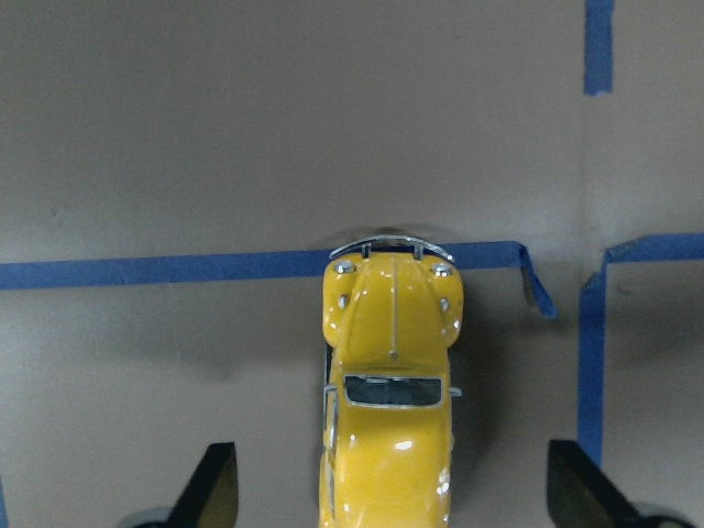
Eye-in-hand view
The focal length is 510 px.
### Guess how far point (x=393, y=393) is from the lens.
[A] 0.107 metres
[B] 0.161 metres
B

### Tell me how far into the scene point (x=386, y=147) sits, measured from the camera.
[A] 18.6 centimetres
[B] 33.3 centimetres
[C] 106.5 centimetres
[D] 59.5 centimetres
A

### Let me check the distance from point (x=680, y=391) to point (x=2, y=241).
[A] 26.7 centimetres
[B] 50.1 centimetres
A

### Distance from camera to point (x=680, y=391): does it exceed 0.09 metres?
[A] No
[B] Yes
B

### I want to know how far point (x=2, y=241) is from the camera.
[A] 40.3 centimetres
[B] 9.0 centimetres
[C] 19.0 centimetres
C

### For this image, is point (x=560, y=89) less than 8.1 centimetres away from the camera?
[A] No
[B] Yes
A

